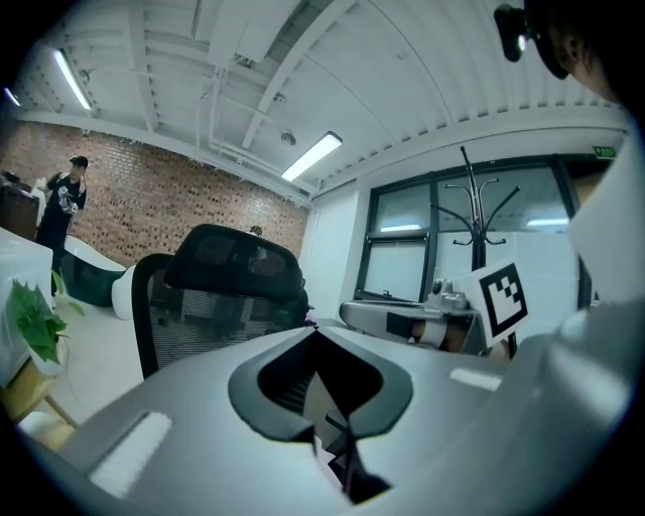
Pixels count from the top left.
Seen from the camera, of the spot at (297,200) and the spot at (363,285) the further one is the spot at (297,200).
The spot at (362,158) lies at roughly 2.03 m from the camera.
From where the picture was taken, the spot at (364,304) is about 0.14 m away.
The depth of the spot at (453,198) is 1.41 m.
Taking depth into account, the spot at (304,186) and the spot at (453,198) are 2.32 m apart.
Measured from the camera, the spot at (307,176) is 2.73 m away.
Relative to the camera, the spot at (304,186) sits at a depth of 2.66 m.
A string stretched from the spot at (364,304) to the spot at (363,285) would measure 2.07 m.
